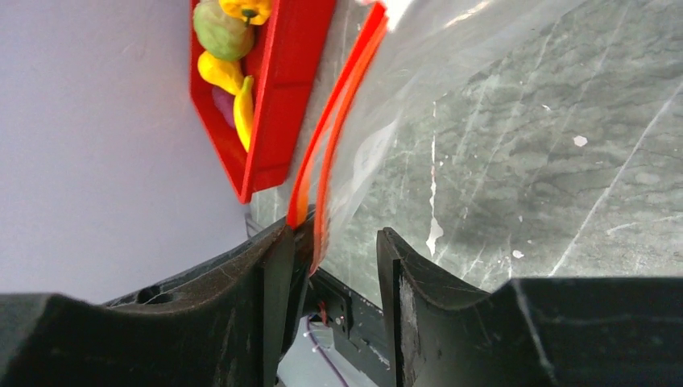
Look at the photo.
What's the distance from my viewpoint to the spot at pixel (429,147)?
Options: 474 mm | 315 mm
315 mm
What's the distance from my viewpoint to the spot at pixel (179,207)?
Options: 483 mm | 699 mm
699 mm
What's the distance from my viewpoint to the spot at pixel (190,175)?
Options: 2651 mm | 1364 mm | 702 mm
702 mm
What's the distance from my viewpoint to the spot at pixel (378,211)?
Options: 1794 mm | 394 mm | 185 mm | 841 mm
394 mm
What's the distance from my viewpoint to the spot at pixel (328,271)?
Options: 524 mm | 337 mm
524 mm
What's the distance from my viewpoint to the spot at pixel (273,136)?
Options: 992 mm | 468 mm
468 mm
